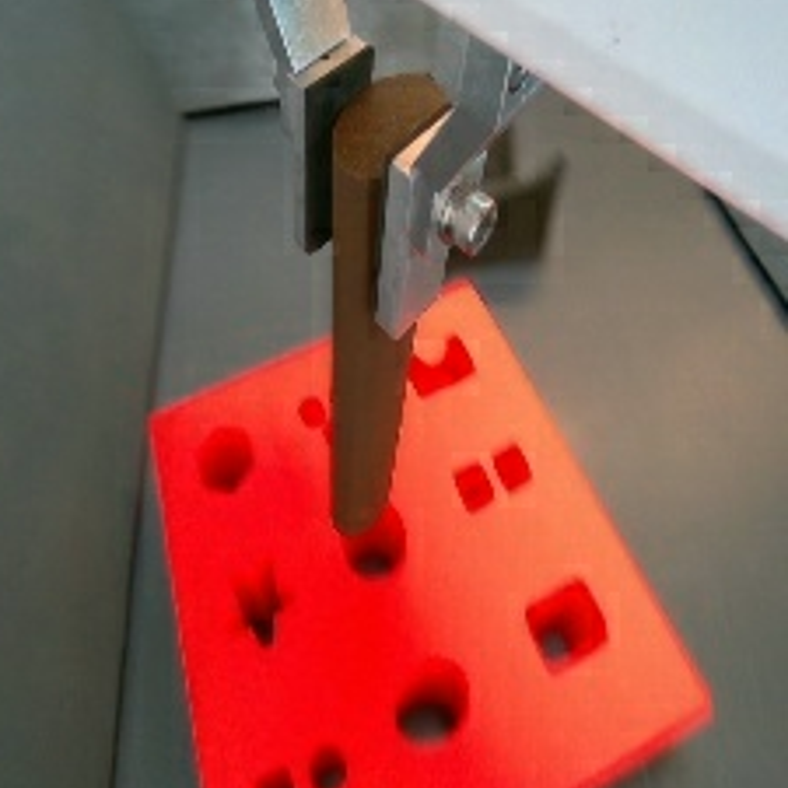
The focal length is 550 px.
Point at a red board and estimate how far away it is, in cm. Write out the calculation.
Pixel: (495, 642)
Opposite edges: (191, 682), (600, 507)
Span in pixels = √((600 − 191)² + (682 − 507)²) = 445 px
Physical span ≈ 22.7 cm
Depth = focal length × physical span / span in pixels = 550 × 22.7 / 445 = 28.1 cm
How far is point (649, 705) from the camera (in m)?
0.251
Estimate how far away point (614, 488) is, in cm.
35.9
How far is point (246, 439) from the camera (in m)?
0.340
